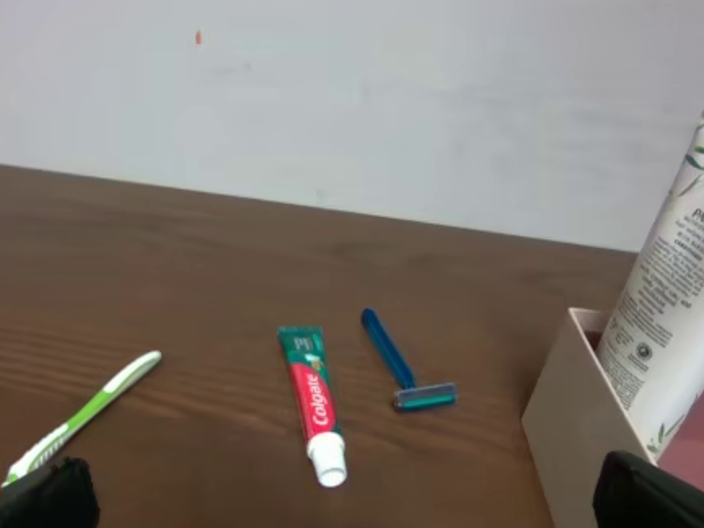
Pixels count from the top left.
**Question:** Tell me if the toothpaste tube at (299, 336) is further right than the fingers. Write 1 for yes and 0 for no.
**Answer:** 0

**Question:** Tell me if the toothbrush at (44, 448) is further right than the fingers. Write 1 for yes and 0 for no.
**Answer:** 0

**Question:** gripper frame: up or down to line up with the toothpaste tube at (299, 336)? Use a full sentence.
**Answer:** To aim directly at the toothpaste tube at (299, 336), the end effector must shift, in its own frame, down.

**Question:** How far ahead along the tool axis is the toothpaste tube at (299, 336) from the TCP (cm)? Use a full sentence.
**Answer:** The remaining forward travel before the fingers are even with the toothpaste tube at (299, 336) is 26.8 cm.

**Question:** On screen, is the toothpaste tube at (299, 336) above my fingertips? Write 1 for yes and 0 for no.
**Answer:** 1.

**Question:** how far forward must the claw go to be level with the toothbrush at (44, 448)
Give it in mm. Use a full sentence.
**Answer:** Along the gripper's pointing direction, the toothbrush at (44, 448) lies ahead of the fingertips by 151 mm.

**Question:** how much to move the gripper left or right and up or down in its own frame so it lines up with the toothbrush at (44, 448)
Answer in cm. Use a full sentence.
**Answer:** The in-plane displacement from the gripper axis to the toothbrush at (44, 448) amounts to 15.9 cm left and 13.1 cm down.

